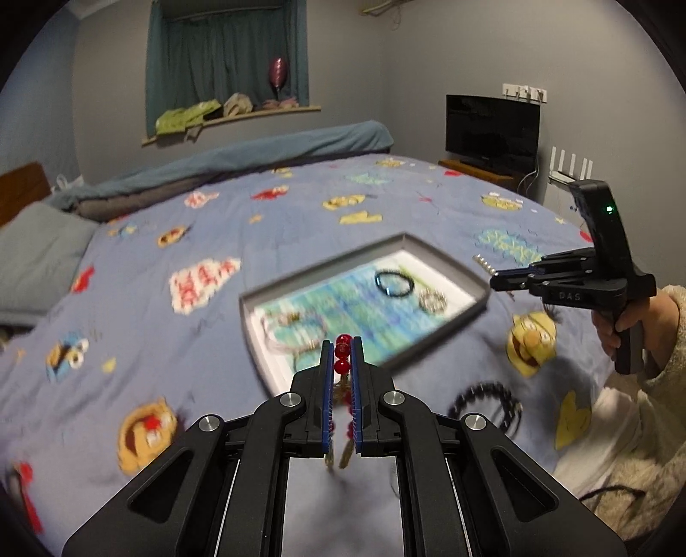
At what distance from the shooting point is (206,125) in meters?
1.681

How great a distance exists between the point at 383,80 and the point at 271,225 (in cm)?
248.0

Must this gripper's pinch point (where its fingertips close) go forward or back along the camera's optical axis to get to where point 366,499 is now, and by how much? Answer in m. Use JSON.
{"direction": "forward", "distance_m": 0.044}

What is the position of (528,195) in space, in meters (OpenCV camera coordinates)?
(1.118, -0.533, 1.247)

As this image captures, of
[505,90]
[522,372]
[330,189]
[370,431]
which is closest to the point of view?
[370,431]

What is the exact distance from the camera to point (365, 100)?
7.166 ft

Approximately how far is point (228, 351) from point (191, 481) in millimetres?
290

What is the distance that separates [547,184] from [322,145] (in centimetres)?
121.2

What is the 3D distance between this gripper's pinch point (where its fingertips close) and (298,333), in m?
0.206

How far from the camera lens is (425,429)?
62 millimetres

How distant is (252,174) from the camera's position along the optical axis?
108.1 centimetres

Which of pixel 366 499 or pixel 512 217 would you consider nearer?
pixel 366 499

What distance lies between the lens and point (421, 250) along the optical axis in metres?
0.420

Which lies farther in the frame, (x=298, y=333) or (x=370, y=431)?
(x=298, y=333)

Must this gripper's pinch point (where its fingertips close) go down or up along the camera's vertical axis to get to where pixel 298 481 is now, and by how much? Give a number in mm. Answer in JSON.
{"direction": "down", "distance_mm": 138}

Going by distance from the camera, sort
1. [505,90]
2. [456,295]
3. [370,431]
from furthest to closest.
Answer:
[505,90] → [456,295] → [370,431]

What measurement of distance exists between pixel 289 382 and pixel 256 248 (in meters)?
0.328

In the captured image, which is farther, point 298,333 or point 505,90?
point 505,90

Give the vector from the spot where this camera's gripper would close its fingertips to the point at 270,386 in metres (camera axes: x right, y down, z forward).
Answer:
(-0.070, 0.066, 0.107)

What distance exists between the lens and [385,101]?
2180mm

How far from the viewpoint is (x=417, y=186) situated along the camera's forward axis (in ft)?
2.605

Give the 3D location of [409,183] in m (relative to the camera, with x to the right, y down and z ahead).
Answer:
(0.222, -0.332, 0.818)

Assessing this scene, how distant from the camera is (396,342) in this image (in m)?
0.302

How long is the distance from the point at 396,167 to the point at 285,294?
2.863ft

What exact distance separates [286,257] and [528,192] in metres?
1.525

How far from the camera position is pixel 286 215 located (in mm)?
648

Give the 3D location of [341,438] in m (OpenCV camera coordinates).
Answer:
(-0.001, 0.145, 0.215)
